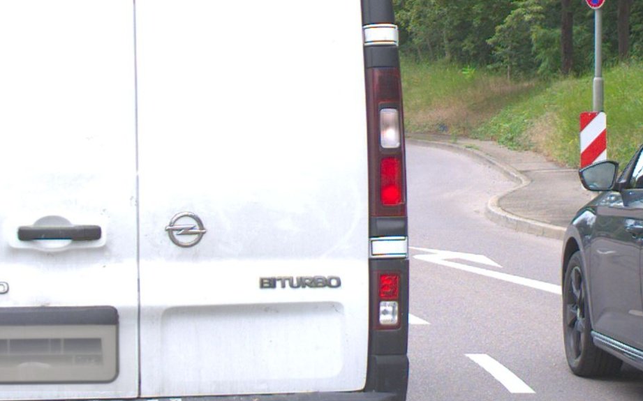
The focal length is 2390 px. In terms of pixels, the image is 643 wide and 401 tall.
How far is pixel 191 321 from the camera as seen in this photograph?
7.44m

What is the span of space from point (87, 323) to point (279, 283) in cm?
61

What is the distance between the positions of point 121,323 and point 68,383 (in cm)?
32

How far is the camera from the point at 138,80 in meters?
7.42

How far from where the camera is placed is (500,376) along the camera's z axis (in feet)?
39.6

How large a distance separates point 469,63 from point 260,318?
194 feet

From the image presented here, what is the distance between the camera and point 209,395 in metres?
7.47

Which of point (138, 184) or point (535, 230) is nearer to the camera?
point (138, 184)

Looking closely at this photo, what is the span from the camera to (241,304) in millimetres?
7484

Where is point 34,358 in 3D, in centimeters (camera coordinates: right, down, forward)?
(-89, 48, 740)

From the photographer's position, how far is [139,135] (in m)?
7.43

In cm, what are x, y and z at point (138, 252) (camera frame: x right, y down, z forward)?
(-57, 16, 741)

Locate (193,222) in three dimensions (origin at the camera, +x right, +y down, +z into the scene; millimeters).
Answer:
(-398, 68, 7435)

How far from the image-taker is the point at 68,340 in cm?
738

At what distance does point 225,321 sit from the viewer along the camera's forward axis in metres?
7.45

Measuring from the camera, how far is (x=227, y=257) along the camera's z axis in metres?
7.45

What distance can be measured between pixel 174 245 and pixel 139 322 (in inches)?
10.3

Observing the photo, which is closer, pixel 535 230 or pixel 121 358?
pixel 121 358

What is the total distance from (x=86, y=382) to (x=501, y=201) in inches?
840

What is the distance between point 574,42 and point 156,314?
5868 cm
